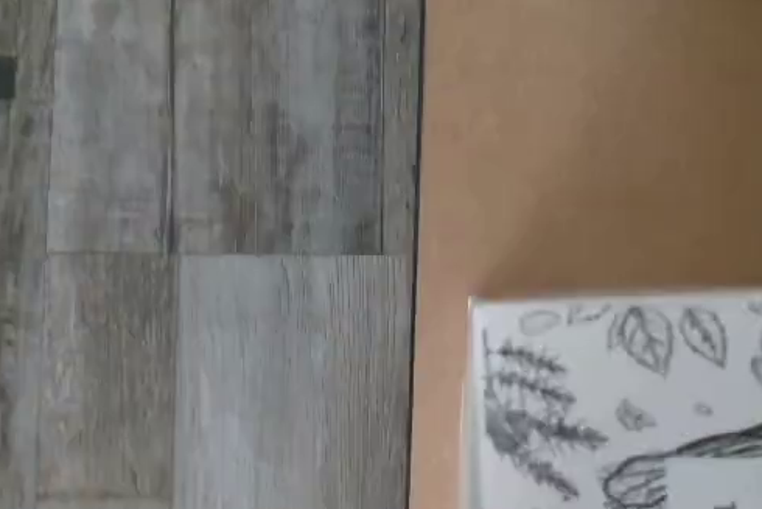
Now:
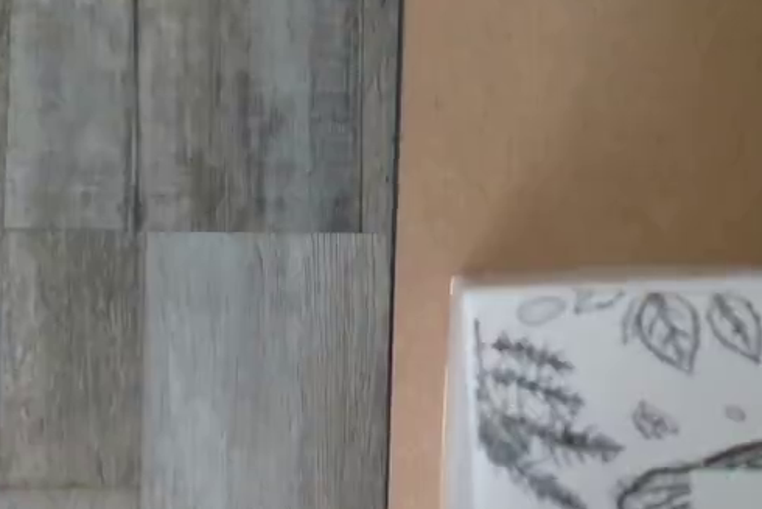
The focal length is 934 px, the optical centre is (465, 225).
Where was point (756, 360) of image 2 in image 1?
[721, 364]
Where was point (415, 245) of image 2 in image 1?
[433, 267]
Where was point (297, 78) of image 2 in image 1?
[322, 110]
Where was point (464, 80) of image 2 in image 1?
[478, 113]
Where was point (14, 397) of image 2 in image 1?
[54, 411]
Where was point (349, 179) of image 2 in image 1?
[370, 205]
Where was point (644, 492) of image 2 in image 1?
[626, 476]
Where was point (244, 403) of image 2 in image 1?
[271, 418]
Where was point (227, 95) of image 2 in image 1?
[257, 126]
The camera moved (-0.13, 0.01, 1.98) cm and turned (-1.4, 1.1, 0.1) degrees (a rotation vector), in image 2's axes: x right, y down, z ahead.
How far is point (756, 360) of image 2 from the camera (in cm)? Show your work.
Same point in image 1: (721, 364)
Lens distortion: small
With the camera's turn undone = (721, 364) rotated by (1.4, -1.1, -0.1) degrees = (701, 340)
Parallax in x = 701 - 756 = -55 px
Pixels from centre = 701 - 465 = 236 px
Depth = (focal length * move right - pixels from centre * move ahead) / parallax = (934 * (-0.13) - 236 * 1.98) / (-55) = (-121.42 - 467.28) / (-55) = -588.7 / (-55) = 10.7 cm
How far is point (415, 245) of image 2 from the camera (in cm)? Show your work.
Same point in image 1: (433, 267)
Lens distortion: small
With the camera's turn undone = (433, 267) rotated by (1.4, -1.1, -0.1) degrees = (415, 244)
Parallax in y = 244 - 245 = -1 px, too small to triangulate
Depth ~ 29.2 cm
